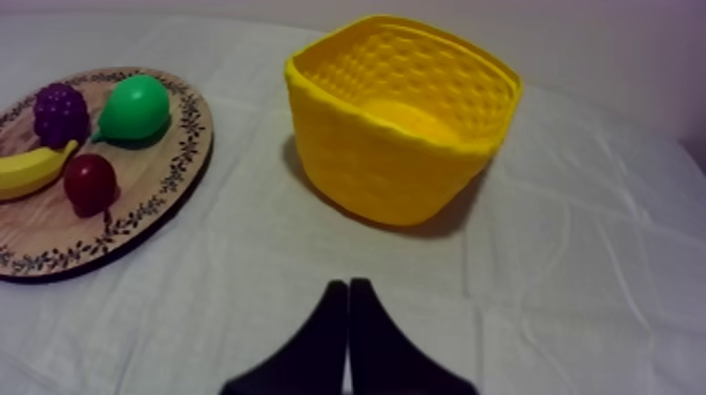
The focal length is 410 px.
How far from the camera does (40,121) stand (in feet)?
0.969

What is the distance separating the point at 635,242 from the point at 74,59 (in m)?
0.763

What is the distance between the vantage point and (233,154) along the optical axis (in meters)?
0.371

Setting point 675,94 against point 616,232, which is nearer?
point 616,232

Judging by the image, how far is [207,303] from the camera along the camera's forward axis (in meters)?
0.265

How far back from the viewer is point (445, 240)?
0.352 meters

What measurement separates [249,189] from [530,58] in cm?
47.4

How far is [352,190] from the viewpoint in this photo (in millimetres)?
325

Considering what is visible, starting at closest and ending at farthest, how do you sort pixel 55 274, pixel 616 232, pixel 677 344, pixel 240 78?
pixel 55 274 → pixel 677 344 → pixel 616 232 → pixel 240 78

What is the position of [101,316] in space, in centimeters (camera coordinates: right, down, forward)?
(-18.4, 8.2, 23.4)

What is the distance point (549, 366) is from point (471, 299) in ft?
0.283

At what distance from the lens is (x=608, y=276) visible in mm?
359

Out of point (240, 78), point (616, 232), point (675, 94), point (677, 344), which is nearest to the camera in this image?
point (677, 344)

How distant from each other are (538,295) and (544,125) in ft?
0.966

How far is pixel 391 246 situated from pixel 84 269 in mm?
248

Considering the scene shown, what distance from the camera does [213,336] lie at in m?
0.249

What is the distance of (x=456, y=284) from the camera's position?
32.0 centimetres

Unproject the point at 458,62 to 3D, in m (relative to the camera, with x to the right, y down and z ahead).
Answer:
(0.102, -0.149, 0.419)

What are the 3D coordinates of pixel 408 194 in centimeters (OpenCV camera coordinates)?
(3.3, -0.3, 31.3)

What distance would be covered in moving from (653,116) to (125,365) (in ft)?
2.690

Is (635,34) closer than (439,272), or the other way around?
(439,272)

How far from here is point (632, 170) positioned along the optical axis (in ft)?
1.663

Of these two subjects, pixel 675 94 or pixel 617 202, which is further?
pixel 675 94
